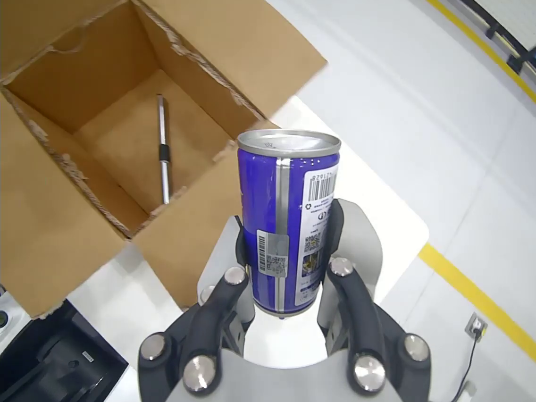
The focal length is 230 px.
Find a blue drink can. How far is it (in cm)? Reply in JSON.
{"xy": [288, 221], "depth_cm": 9.2}
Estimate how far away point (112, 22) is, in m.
0.326
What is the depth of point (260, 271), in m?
0.106
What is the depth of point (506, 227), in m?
1.292
